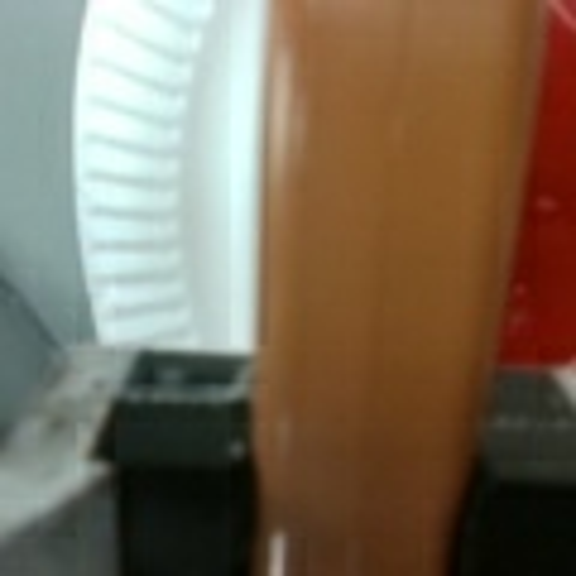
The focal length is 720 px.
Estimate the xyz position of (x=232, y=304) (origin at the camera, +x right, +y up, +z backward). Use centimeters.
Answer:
(-2.0, 0.2, -18.2)

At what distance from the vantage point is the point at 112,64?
0.173m

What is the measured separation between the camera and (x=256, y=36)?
0.521ft

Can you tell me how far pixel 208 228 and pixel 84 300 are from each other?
7.3 cm

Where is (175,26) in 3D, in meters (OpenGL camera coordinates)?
(-0.030, 0.063, -0.163)

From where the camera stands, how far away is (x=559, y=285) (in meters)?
0.121

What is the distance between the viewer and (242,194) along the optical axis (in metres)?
0.173

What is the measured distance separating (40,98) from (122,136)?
60 millimetres

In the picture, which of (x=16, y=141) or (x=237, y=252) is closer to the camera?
(x=237, y=252)

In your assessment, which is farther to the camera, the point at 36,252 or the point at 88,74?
the point at 36,252

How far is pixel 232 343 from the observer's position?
184 millimetres

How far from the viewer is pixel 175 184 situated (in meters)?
0.178

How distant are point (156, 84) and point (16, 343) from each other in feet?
0.389

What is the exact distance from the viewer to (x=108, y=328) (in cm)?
19.5

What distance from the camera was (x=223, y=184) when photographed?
0.175 meters

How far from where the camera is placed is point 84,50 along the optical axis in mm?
175

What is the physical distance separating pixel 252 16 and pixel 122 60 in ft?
0.114

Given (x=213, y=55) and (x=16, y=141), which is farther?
(x=16, y=141)

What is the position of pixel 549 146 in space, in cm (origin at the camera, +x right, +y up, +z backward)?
(3.6, 2.5, -11.1)

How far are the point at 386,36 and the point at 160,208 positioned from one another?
0.481 feet
